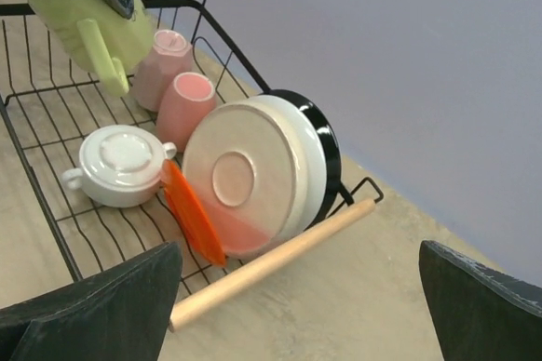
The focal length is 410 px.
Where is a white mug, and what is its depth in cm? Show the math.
Pixel: (124, 153)
Opposite edges: (99, 203), (136, 128)
Size in the image = sqrt((136 - 99)**2 + (203 - 128)**2) = 84 px
True size ~ 10.8 cm
Depth = focal length * true size / size in the image = 410 * 10.8 / 84 = 52.7 cm
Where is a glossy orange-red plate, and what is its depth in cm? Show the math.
Pixel: (183, 205)
Opposite edges: (163, 164), (217, 265)
Size in the image = sqrt((217 - 163)**2 + (265 - 164)**2) = 115 px
True size ~ 13.6 cm
Depth = focal length * true size / size in the image = 410 * 13.6 / 115 = 48.5 cm
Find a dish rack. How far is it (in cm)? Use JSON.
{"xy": [52, 103], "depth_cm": 59.6}
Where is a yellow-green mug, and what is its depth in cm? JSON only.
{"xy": [107, 40], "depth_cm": 33.8}
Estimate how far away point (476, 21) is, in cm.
58.3
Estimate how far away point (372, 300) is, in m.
0.611
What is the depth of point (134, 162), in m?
0.513
